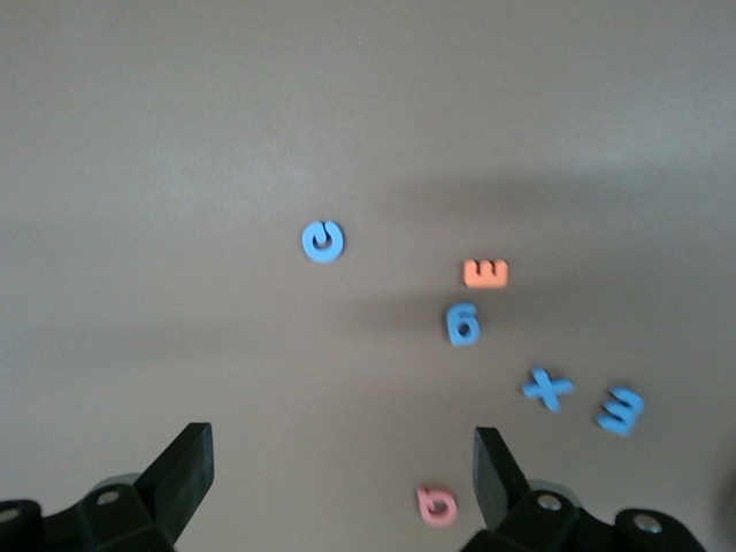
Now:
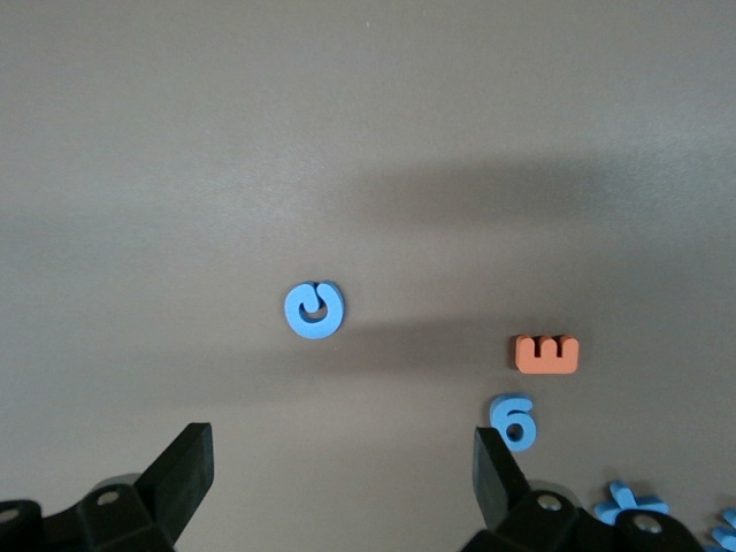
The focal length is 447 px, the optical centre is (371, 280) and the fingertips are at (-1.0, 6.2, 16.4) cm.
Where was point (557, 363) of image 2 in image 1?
[492, 280]
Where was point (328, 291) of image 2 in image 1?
[333, 228]
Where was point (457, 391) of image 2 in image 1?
[422, 300]
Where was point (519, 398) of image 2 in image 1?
[467, 305]
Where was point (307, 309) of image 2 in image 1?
[318, 241]
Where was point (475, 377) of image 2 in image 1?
[436, 290]
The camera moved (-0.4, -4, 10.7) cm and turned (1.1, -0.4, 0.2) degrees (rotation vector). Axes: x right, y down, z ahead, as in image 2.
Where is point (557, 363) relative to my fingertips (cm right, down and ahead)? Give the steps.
Same point in image 1: (492, 280)
Lens distortion: small
With the camera's turn undone = (492, 280) rotated by (-1.1, 0.4, -0.2) degrees = (495, 288)
Shift in y = 288 - 363 = -75 px
Pixels from centre = 288 - 280 = 8 px
Depth = (focal length * move down - pixels from centre * move ahead) / shift = (447 * (-4) - 8 * 10.7) / (-75) = (-1788 - 85.6) / (-75) = -1873.6 / (-75) = 25.0 cm
Right of the camera = (x - centre x) * depth / focal length = (557 - 371) * 25.0 / 447 = 10.4 cm
Down from the camera = (y - centre y) * depth / focal length = (363 - 280) * 25.0 / 447 = 4.6 cm
Offset = (right, down, depth) - fingertips = (10.4, 4.6, 25.0) - (-1.0, 6.2, 16.4) = (11.4, -1.6, 8.6) cm
Would the fingertips close on that exact spot? no
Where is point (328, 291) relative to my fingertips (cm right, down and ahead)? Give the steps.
Same point in image 1: (333, 228)
Lens distortion: small
With the camera's turn undone = (333, 228) rotated by (-1.1, 0.4, -0.2) degrees = (336, 237)
Shift in y = 237 - 291 = -54 px
Pixels from centre = 237 - 280 = -43 px
Depth = (focal length * move down - pixels from centre * move ahead) / shift = (447 * (-4) - (-43) * 10.7) / (-54) = (-1788 - (-460.1)) / (-54) = -1327.9 / (-54) = 24.6 cm
Right of the camera = (x - centre x) * depth / focal length = (328 - 371) * 24.6 / 447 = -2.4 cm
Down from the camera = (y - centre y) * depth / focal length = (291 - 280) * 24.6 / 447 = 0.6 cm
Offset = (right, down, depth) - fingertips = (-2.4, 0.6, 24.6) - (-1.0, 6.2, 16.4) = (-1.4, -5.6, 8.2) cm
Would the fingertips close on that exact spot? no
